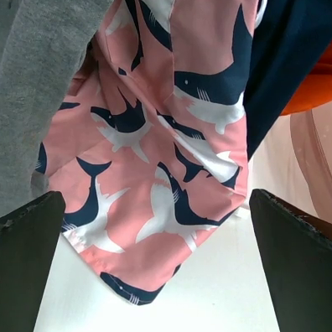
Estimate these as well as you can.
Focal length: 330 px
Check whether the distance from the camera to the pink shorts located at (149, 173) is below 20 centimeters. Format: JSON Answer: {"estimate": false}
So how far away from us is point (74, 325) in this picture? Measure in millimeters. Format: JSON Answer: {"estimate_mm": 363}
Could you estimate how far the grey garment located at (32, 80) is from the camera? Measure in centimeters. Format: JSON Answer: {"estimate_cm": 18.2}
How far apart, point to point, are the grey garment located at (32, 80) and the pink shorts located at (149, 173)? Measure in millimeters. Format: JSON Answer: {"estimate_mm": 254}
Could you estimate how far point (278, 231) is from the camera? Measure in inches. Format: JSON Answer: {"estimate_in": 4.6}
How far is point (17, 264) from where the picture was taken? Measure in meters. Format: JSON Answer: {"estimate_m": 0.102}
